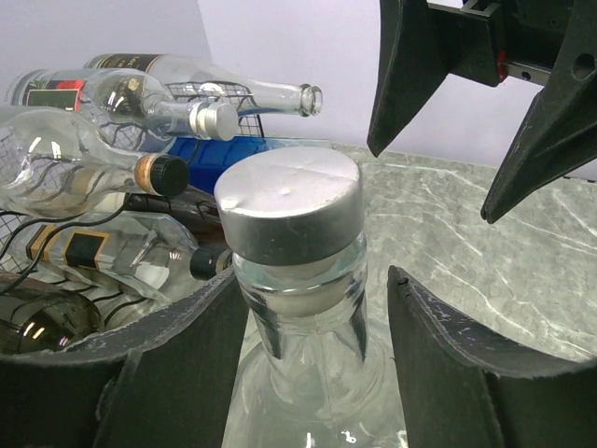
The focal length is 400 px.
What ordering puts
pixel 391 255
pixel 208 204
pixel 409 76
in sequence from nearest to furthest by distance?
1. pixel 409 76
2. pixel 391 255
3. pixel 208 204

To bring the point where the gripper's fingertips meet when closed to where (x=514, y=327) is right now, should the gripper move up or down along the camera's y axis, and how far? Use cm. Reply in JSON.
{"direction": "down", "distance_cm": 6.8}

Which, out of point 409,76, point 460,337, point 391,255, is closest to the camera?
point 460,337

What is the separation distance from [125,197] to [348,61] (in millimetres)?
392

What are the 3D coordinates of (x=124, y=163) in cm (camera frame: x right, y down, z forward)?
(-12.4, -4.3, 30.1)

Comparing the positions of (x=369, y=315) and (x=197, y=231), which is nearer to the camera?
(x=369, y=315)

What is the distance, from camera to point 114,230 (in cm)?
38.5

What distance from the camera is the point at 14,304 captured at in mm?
328

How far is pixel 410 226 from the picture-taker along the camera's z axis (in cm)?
45.5

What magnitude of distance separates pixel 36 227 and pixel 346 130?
1.548ft

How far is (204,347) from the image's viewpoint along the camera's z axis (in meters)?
0.089

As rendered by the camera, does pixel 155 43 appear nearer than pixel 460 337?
No

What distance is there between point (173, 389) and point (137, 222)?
341mm

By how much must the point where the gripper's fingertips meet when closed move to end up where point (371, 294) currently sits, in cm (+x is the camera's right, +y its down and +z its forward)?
(6.3, 4.9, 23.0)

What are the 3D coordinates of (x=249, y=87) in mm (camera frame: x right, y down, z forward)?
(-52, -147, 439)

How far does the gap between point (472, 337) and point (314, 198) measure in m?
0.043

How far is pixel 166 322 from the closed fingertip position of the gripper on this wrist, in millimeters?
68

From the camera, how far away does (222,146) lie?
50.6 centimetres

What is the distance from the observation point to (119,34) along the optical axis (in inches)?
24.62

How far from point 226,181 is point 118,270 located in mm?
310

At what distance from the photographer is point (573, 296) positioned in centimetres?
33.7

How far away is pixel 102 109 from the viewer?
0.381m

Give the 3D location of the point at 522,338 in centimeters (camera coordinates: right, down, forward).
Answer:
(18.4, 9.4, 31.2)

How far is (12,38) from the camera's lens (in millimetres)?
522

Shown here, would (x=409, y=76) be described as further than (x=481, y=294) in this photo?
No

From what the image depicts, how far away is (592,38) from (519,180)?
0.212ft

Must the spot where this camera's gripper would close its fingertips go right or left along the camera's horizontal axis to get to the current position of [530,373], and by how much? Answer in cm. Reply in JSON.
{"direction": "right", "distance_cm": 1.7}
